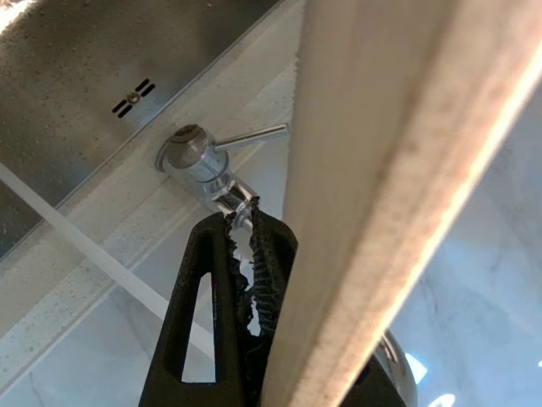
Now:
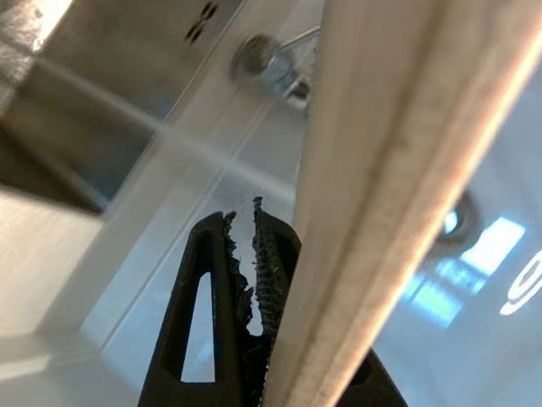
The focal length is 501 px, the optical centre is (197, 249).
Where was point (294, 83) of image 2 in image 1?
[224, 189]
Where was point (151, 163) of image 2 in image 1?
[39, 244]
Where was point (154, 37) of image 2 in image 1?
[77, 101]
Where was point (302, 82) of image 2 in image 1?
[233, 188]
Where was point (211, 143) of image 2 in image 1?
[122, 233]
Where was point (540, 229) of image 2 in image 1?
[469, 404]
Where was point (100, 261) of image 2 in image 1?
out of view
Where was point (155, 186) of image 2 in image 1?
[41, 271]
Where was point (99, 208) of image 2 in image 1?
out of view
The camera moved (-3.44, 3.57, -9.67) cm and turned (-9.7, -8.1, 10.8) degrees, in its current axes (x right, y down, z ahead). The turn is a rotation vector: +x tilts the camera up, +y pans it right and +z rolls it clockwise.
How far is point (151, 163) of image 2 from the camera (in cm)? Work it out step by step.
Same point in image 1: (39, 244)
Lens distortion: small
Without the rotation = (39, 244) rotated by (9.7, 8.1, -10.8) degrees = (106, 183)
Shift in x = 106 − 151 = -45 px
Pixels from centre = 106 − 197 = -91 px
Depth = (focal length × move right − pixels from centre × move ahead) ÷ shift = (501 × (-3.44) − (-91) × (-9.67)) ÷ (-45) = (-1723.44 − 879.97) ÷ (-45) = -2603.41 ÷ (-45) = 57.9 cm
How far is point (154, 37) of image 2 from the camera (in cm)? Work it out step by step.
Same point in image 1: (77, 101)
Lens distortion: small
Without the rotation = (77, 101) rotated by (9.7, 8.1, -10.8) degrees = (110, 29)
Shift in x = 110 − 154 = -44 px
Pixels from centre = 110 − 197 = -87 px
Depth = (focal length × move right − pixels from centre × move ahead) ÷ shift = (501 × (-3.44) − (-87) × (-9.67)) ÷ (-44) = (-1723.44 − 841.29) ÷ (-44) = -2564.73 ÷ (-44) = 58.3 cm
